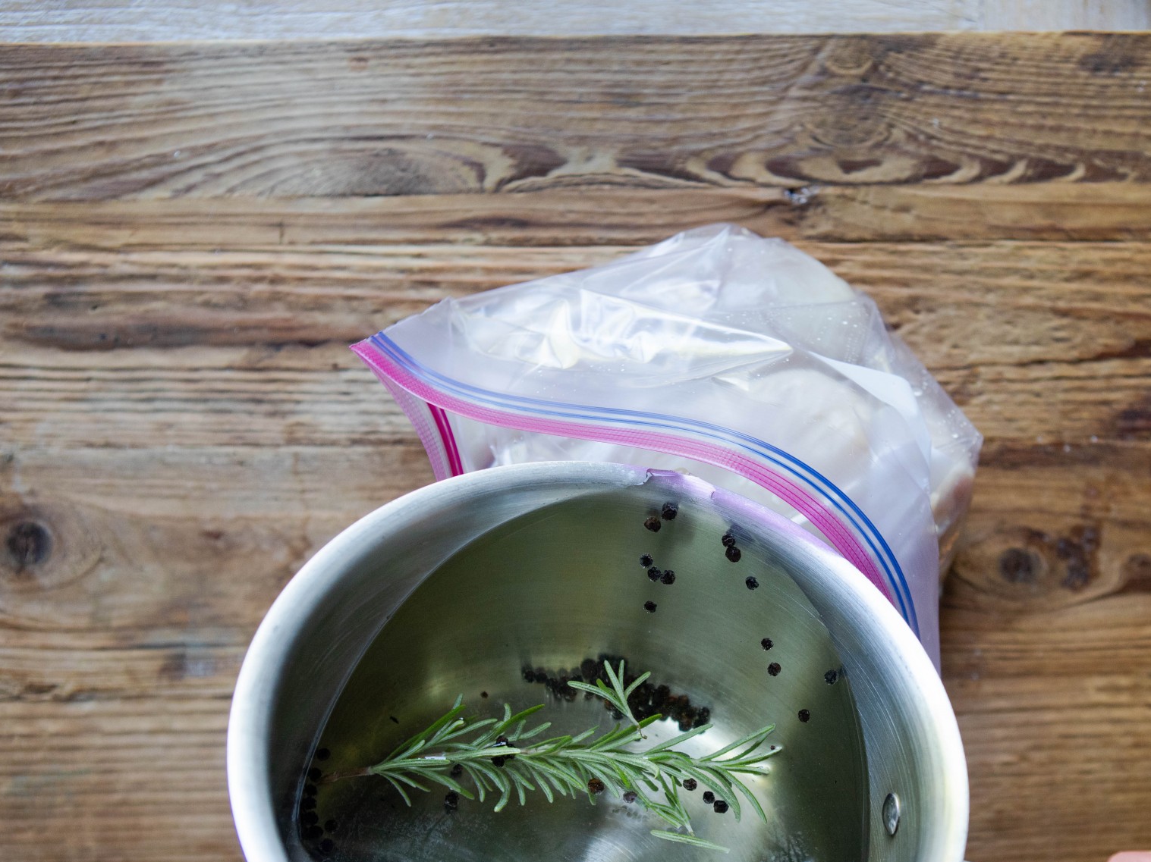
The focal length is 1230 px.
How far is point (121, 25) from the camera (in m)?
0.589
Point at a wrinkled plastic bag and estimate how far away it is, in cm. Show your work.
Pixel: (708, 393)
Edges: (353, 346), (973, 462)
Apparent size = sqrt((973 - 353)^2 + (462 - 346)^2) = 631 px
Physical size ≈ 21.5 cm
Distance = focal length * physical size / apparent size = 1230 * 21.5 / 631 = 41.9 cm
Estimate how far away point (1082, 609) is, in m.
0.493
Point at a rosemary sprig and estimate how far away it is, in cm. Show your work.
Pixel: (573, 760)
Edges: (327, 776), (765, 770)
Apparent size = sqrt((765 - 327)^2 + (776 - 770)^2) = 438 px
Physical size ≈ 12.9 cm
Distance = focal length * physical size / apparent size = 1230 * 12.9 / 438 = 36.2 cm
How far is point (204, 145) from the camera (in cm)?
50.4
